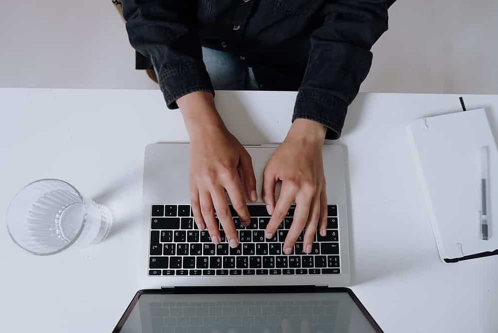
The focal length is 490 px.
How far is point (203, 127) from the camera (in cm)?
70.4
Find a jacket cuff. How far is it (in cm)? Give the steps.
Location: (183, 81)
Edge pixels: (160, 87), (208, 74)
Span in the image = √((208 - 160)² + (87 - 74)²) = 50 px
Real span ≈ 7.5 cm
Distance from the camera = focal length · real span / span in the image = 490 · 7.5 / 50 = 73.5 cm
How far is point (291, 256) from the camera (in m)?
0.679
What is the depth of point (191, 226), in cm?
68.6
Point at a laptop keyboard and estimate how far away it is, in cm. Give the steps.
Location: (240, 259)
Edge pixels: (150, 243), (337, 250)
Span in the image = √((337 - 150)² + (250 - 243)²) = 187 px
Real span ≈ 26.2 cm
Distance from the camera = focal length · real span / span in the image = 490 · 26.2 / 187 = 68.7 cm
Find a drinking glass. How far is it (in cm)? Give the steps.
Location: (55, 218)
Edge pixels: (7, 214), (112, 222)
Span in the image = √((112 - 7)² + (222 - 214)²) = 105 px
Real span ≈ 14.7 cm
Distance from the camera = focal length · real span / span in the image = 490 · 14.7 / 105 = 68.6 cm
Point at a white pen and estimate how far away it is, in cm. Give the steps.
Location: (483, 193)
Edge pixels: (483, 147), (483, 239)
Span in the image = 239 - 147 = 92 px
Real span ≈ 13.6 cm
Distance from the camera = focal length · real span / span in the image = 490 · 13.6 / 92 = 72.4 cm
